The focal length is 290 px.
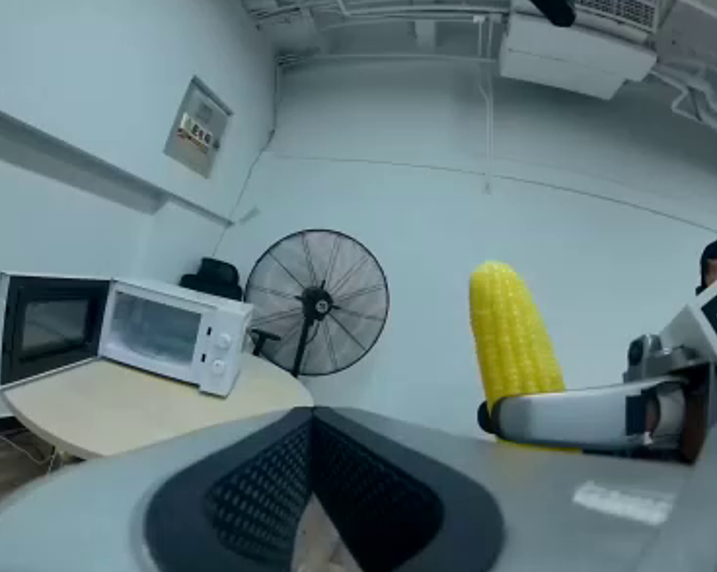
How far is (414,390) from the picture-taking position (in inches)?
73.48

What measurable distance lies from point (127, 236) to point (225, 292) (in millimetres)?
799

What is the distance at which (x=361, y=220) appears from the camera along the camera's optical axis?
6.666 ft

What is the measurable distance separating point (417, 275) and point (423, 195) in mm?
552

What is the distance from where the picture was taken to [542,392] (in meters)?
0.15

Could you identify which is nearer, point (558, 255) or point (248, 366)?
point (248, 366)

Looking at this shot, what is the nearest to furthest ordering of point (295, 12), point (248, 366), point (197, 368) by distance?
point (197, 368) → point (248, 366) → point (295, 12)

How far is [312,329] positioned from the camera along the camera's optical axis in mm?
1589

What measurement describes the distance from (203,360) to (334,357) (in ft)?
2.88

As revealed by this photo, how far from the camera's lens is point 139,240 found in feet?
4.85

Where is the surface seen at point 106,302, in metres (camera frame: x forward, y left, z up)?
(0.651, 0.711, -0.057)

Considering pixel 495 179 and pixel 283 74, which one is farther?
pixel 283 74

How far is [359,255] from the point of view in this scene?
1.53m

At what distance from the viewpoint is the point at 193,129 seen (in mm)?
1550

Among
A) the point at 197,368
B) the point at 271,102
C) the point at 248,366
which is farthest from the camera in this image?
the point at 271,102

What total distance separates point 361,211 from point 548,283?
52.43 inches

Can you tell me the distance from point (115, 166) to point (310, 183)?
4.449ft

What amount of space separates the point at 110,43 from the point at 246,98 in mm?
1158

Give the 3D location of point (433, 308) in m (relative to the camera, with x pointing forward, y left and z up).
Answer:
(1.902, -0.481, -0.144)

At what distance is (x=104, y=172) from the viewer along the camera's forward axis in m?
1.14

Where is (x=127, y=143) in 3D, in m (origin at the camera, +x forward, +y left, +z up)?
(1.105, 1.147, 0.733)

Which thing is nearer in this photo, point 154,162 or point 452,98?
point 154,162

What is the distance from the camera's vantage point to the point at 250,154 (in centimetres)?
212.7
